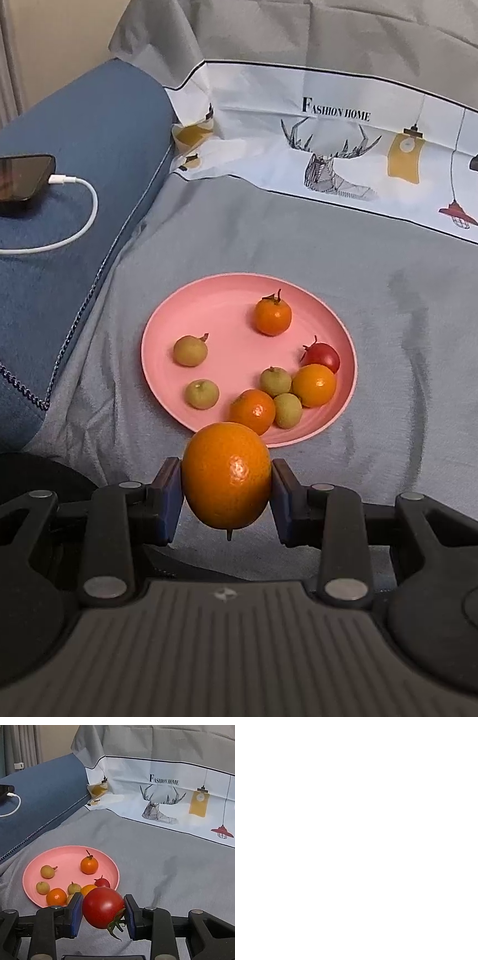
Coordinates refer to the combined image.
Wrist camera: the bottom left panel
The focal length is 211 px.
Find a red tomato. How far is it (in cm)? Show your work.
Position in the image: (103, 907)
Edges: (87, 921), (114, 889)
Apparent span = √((114 − 87)² + (921 − 889)²) = 42 px
Physical span ≈ 2.7 cm
Depth = focal length × physical span ÷ apparent span = 211 × 2.7 ÷ 42 = 13.6 cm
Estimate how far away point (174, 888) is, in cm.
42.2
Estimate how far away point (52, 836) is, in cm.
55.3
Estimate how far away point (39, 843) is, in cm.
51.9
